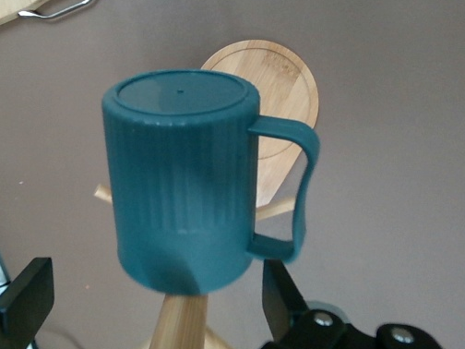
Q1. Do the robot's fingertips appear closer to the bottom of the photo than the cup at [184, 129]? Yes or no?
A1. yes

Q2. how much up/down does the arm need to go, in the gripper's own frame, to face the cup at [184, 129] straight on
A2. 7.0 centimeters up

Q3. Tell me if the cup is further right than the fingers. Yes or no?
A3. yes

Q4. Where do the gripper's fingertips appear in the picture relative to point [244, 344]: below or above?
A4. above

